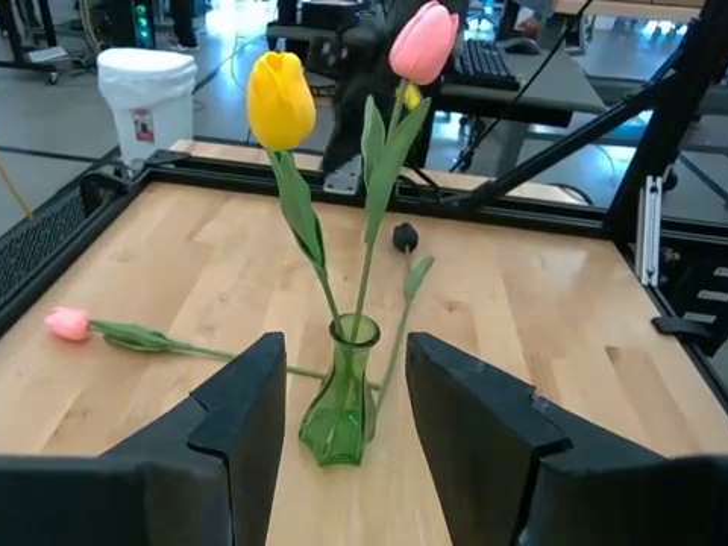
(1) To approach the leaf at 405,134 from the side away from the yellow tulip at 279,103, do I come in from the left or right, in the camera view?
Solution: right
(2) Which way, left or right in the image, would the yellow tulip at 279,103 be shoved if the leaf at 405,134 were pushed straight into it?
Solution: left
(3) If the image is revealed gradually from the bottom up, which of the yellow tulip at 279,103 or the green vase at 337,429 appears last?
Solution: the yellow tulip
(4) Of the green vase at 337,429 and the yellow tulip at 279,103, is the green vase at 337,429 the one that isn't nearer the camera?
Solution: yes
